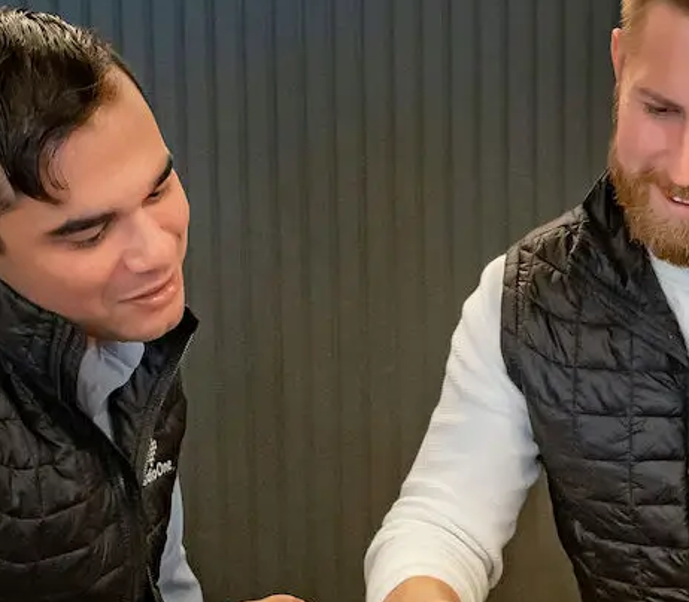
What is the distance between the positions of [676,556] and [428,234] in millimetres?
842

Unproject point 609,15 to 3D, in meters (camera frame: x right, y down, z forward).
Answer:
(0.45, -0.49, 2.26)

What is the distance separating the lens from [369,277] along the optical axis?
224 cm

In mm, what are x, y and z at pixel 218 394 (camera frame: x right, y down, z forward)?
(-213, 158, 2220)

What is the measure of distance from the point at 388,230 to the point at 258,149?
0.26 metres

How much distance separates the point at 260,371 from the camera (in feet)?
7.30

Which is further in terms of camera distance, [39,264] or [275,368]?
[275,368]

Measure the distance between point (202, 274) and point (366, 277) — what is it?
0.91 feet

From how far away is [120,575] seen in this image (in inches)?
54.7

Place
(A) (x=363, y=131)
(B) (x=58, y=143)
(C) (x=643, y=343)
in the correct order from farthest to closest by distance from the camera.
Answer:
(A) (x=363, y=131) > (C) (x=643, y=343) > (B) (x=58, y=143)

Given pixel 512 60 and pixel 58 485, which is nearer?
pixel 58 485

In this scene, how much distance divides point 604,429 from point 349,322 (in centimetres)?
75

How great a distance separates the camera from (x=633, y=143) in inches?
59.4

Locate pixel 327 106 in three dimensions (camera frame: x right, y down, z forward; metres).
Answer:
(-0.03, -0.32, 2.20)

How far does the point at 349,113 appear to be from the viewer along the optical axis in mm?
2208

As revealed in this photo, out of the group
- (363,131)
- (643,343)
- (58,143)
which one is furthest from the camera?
(363,131)

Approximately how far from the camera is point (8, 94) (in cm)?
122

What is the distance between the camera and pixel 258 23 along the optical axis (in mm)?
2162

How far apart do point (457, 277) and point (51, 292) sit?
1.10 metres

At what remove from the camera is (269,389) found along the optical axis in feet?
7.32

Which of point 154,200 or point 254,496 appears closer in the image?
point 154,200

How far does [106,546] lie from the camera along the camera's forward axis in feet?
4.47

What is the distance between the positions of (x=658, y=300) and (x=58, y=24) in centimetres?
74
